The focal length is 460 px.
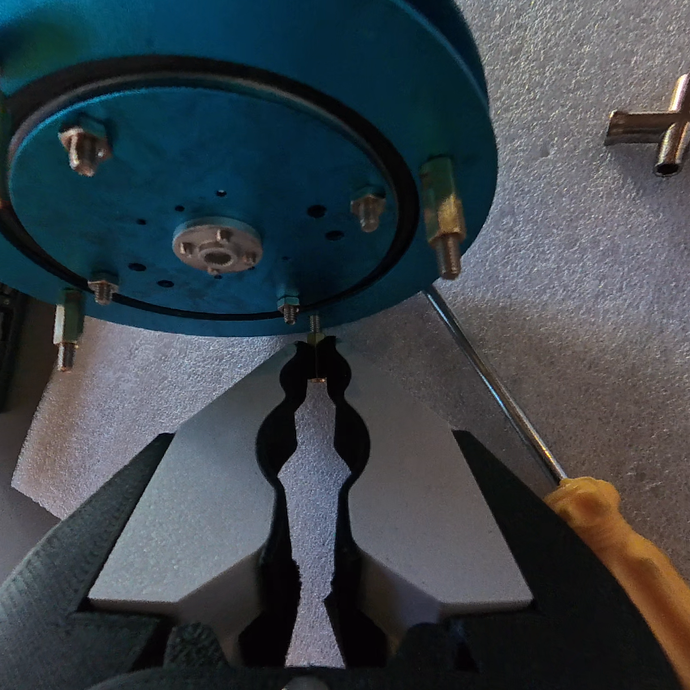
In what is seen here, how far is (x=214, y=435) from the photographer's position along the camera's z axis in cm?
9.3

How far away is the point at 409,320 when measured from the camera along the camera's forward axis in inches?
5.78

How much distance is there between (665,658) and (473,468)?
0.123ft

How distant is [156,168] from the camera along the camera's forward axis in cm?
8.2

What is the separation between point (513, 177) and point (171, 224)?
104 mm

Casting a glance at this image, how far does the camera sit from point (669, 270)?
0.125 m

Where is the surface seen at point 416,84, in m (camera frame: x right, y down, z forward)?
(0.010, -0.038, 0.073)

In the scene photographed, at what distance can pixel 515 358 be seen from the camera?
0.434ft

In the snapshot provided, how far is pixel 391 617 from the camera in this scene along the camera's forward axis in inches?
2.62

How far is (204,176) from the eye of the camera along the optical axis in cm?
8.4

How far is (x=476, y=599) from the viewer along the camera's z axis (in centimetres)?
6.2

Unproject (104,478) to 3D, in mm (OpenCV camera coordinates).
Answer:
(-98, 54, 175)

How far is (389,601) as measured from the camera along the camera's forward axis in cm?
6.5

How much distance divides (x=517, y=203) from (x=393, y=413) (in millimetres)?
82

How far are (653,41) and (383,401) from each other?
13.1 cm

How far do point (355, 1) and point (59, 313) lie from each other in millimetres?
96

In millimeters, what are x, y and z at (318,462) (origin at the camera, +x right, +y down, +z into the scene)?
(-9, 39, 145)
